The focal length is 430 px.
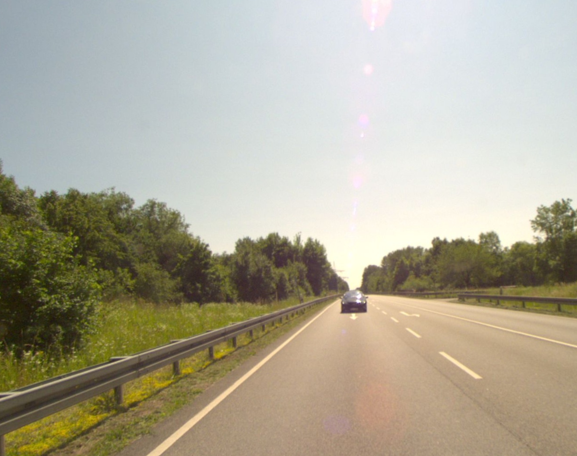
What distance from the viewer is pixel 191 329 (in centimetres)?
1552

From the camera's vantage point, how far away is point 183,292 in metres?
37.0

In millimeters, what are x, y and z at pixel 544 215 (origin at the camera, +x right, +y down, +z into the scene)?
(38963, -2026, 60603)

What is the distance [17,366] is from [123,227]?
4046 centimetres

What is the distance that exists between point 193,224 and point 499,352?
5313cm

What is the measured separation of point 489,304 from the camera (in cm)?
2683

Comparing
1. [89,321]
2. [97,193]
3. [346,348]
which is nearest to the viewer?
[89,321]

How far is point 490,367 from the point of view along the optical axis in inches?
299

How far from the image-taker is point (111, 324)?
12.9 meters

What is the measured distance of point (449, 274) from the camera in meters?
61.2

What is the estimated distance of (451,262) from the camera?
60.3 m

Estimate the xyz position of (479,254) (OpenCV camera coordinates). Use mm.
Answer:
(28335, 3832, 59477)

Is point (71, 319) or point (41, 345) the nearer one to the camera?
point (41, 345)

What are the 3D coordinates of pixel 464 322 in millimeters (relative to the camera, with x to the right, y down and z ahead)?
(7506, 3953, 16886)

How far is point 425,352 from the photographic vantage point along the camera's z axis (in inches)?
381

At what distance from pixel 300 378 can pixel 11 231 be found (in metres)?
6.48

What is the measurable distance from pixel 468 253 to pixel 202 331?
52.2 meters

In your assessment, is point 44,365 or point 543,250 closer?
point 44,365

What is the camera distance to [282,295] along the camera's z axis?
45031 millimetres

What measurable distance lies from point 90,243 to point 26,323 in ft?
94.8

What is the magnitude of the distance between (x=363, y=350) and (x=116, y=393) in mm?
7046

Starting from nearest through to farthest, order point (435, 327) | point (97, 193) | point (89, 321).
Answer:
point (89, 321)
point (435, 327)
point (97, 193)

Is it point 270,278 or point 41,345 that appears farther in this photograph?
point 270,278
